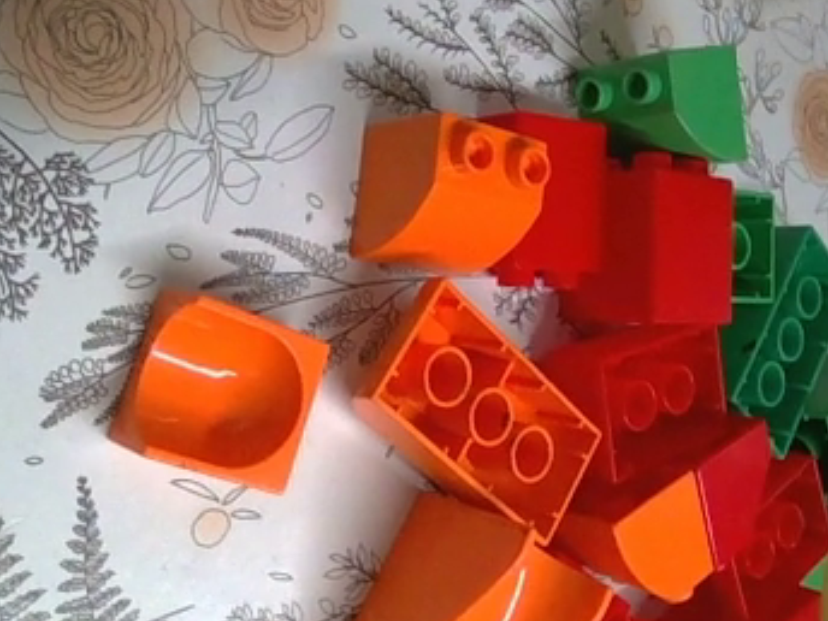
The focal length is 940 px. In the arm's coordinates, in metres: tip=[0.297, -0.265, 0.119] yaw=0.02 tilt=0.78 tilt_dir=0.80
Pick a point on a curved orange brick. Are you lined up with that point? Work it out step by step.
Curved orange brick: pixel (472, 612)
Going straight down, the gripper lands at: (56, 444)
Gap right in the picture ≈ 0.077 m
Gap up in the picture ≈ -0.039 m
Picture right, in the arm's axes = (cos(yaw), sin(yaw)) = (cos(0.02), sin(0.02)) = (1.000, 0.020)
Picture up, in the arm's axes = (-sin(yaw), cos(yaw)) = (-0.020, 1.000)
Move = gap right × picture right + gap up × picture up = 0.077 × (1.000, 0.020) + (-0.039) × (-0.020, 1.000) = (0.078, -0.037) m
New position = tip + move = (0.297, -0.265) + (0.078, -0.037) = (0.375, -0.302) m
Length of the move = √(0.078² + (-0.037)²) = 0.086 m
Lined up (within 0.02 m)? 0.086 ≥ 0.02, so no
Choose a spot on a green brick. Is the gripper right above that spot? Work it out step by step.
Green brick: pixel (675, 102)
Going straight down, the gripper lands at: (56, 444)
Gap right in the picture ≈ 0.144 m
Gap up in the picture ≈ 0.074 m
Picture right, in the arm's axes = (cos(yaw), sin(yaw)) = (cos(0.02), sin(0.02)) = (1.000, 0.020)
Picture up, in the arm's axes = (-sin(yaw), cos(yaw)) = (-0.020, 1.000)
Move = gap right × picture right + gap up × picture up = 0.144 × (1.000, 0.020) + 0.074 × (-0.020, 1.000) = (0.143, 0.077) m
New position = tip + move = (0.297, -0.265) + (0.143, 0.077) = (0.440, -0.188) m
Length of the move = √(0.143² + 0.077²) = 0.162 m
Lined up (within 0.02 m)? 0.162 ≥ 0.02, so no
